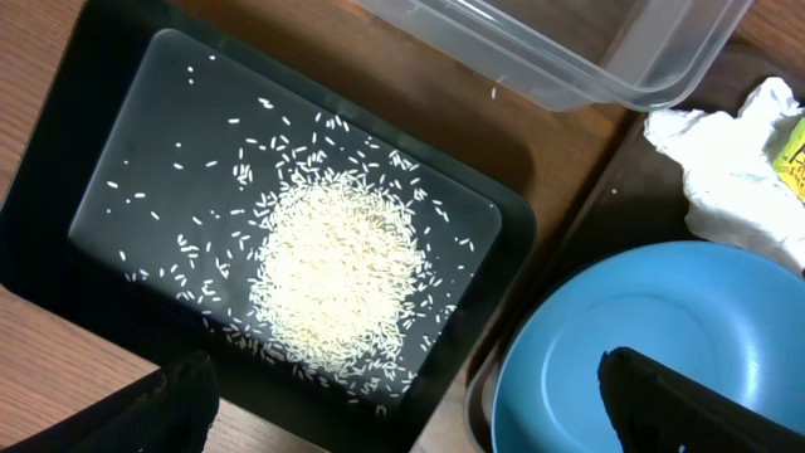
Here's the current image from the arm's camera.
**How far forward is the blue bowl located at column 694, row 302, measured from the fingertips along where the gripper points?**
14.0 centimetres.

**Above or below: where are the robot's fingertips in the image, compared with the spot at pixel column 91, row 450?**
Above.

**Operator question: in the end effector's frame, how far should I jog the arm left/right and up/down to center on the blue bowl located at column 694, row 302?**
Right: 18.5 centimetres / down: 8.4 centimetres.

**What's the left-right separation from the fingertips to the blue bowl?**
Right: 18.5 centimetres.

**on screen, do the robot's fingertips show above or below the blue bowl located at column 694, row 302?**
Below.

